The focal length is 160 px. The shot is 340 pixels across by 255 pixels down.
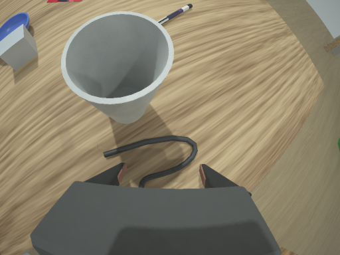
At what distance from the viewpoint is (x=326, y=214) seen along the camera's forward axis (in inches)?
40.60

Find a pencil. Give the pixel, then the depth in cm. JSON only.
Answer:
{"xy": [174, 14], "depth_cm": 21.1}

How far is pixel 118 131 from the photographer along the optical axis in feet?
0.579

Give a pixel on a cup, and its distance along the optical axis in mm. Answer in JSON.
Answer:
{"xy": [118, 63], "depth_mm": 136}

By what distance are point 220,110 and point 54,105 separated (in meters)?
0.212

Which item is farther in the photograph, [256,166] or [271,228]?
[271,228]

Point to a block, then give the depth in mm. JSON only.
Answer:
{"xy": [18, 48], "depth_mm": 130}

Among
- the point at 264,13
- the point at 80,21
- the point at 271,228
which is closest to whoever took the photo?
the point at 80,21

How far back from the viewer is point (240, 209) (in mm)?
69

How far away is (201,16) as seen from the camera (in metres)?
0.231

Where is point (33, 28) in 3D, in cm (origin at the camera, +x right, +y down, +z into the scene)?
(-23.3, -17.0, 17.0)

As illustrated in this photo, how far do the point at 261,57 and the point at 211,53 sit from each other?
0.350ft

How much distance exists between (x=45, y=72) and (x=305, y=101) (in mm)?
460

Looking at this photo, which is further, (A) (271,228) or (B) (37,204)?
(A) (271,228)

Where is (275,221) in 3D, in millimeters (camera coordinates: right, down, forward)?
(781, 693, 879)

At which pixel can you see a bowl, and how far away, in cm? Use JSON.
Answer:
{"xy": [20, 21], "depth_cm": 15.6}

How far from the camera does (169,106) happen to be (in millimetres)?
193

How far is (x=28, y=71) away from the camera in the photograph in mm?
161

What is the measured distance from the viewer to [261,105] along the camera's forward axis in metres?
0.222

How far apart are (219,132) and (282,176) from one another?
1.109 meters

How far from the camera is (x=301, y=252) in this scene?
895 millimetres
